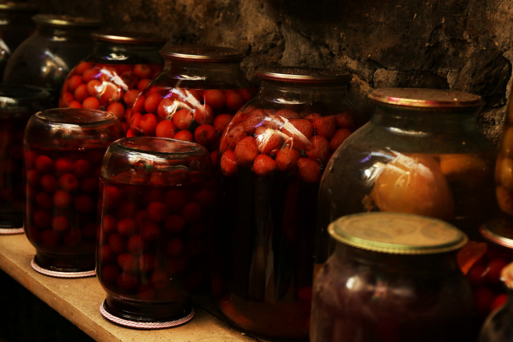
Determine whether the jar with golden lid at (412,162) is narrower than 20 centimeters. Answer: yep
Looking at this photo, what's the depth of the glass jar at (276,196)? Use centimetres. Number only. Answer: 82.1
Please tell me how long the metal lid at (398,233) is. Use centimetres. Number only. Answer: 9.5
